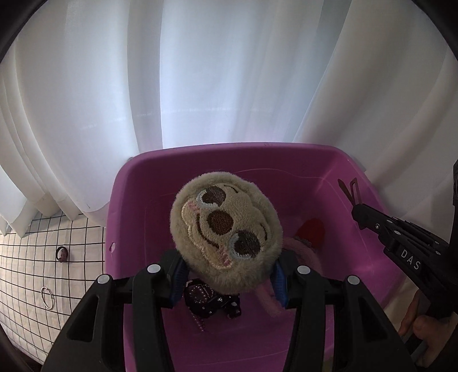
[request] check: width of the beige plush charm seen at column 226, row 227 < 4 cm? (yes/no)
[reply] no
[request] How far does the beige plush charm seen at column 226, row 227 lie from the point of view of this shot, in cm?
[reply] 9 cm
